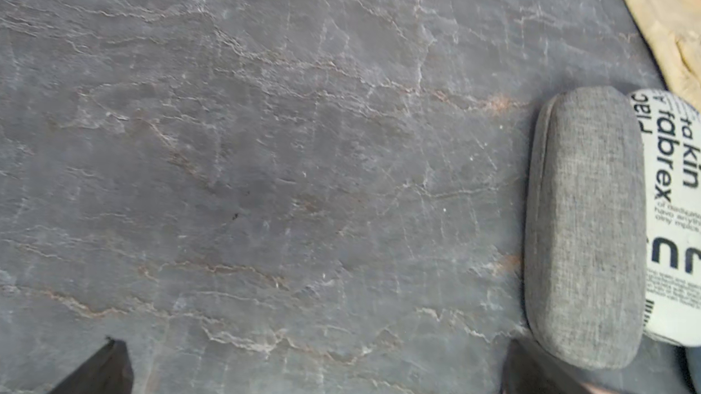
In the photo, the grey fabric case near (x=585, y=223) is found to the right of the gripper.
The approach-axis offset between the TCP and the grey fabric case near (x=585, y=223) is 11.5cm.
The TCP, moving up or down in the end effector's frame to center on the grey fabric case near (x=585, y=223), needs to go 4.9cm down.
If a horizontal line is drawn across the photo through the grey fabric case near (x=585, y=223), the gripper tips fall below it.
